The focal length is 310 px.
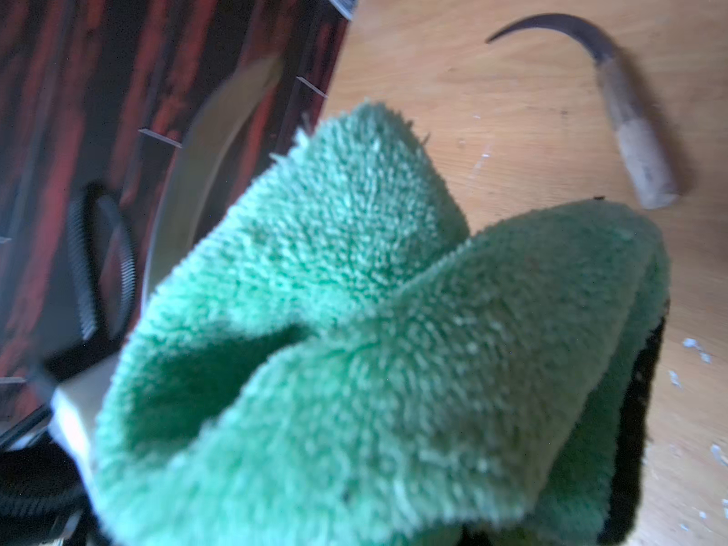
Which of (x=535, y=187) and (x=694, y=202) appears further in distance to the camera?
(x=535, y=187)

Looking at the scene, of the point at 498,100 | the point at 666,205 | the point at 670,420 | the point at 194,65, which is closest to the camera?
the point at 670,420

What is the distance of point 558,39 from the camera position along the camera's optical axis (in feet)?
0.972

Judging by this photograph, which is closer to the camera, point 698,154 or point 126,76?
point 698,154

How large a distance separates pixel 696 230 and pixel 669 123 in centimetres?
8.5

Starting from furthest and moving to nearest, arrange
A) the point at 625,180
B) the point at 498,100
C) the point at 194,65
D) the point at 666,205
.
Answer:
the point at 194,65 > the point at 498,100 > the point at 625,180 > the point at 666,205

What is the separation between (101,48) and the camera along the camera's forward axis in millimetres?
533

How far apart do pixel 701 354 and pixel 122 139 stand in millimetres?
804

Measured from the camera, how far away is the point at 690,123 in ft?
0.670

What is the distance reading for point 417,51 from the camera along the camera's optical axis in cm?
46.9

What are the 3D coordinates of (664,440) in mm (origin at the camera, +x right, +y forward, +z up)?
(205, 187, -107)

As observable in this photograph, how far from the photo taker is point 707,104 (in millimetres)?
199

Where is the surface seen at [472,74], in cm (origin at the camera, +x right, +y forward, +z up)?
(14.0, 37.5, 23.6)

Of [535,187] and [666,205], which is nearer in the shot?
[666,205]

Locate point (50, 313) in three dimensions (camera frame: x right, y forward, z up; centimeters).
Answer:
(-54.6, 60.2, -6.7)

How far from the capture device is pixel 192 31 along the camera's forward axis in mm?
585

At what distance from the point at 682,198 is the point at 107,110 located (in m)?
0.779

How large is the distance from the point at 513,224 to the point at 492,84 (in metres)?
0.372

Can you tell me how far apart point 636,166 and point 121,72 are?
73.6 cm

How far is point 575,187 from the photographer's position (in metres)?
0.259

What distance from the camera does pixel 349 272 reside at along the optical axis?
53mm

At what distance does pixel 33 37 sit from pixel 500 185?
684 mm

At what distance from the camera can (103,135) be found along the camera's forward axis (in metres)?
0.568
